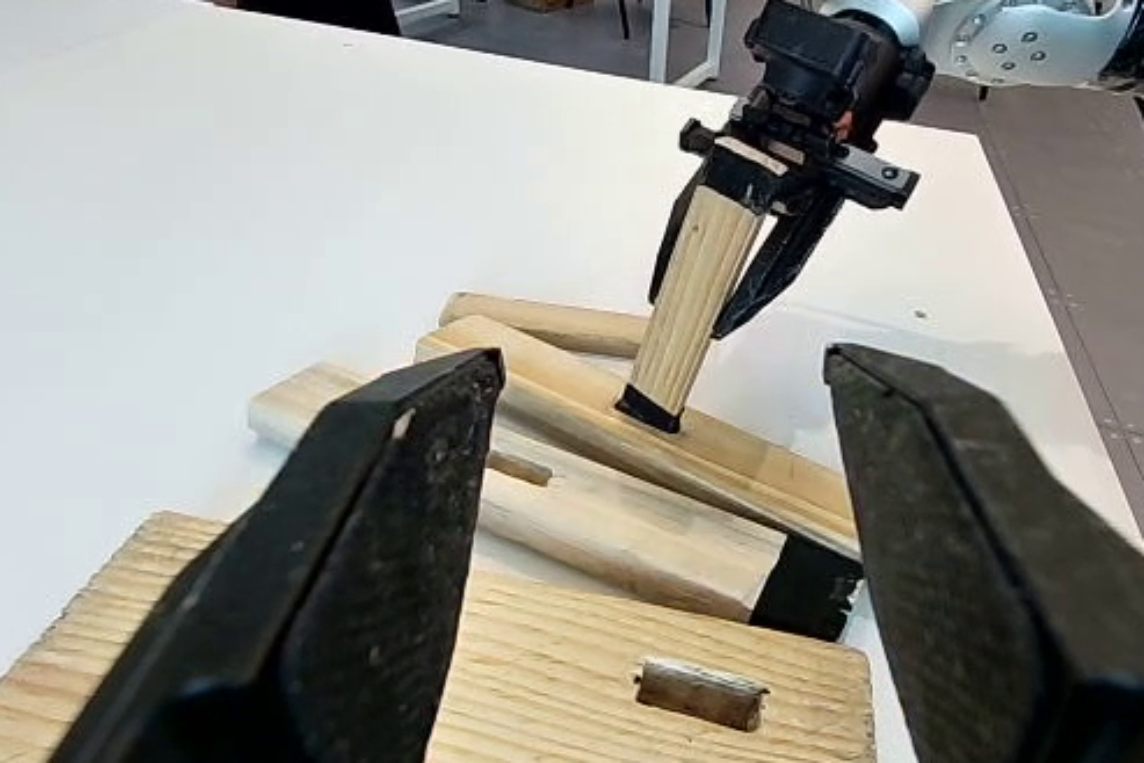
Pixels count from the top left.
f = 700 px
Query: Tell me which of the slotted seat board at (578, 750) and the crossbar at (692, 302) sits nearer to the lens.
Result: the slotted seat board
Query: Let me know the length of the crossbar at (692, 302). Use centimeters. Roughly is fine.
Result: 9 cm
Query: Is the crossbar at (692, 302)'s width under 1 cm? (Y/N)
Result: N
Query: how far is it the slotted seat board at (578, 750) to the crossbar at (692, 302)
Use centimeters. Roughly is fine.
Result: 15 cm
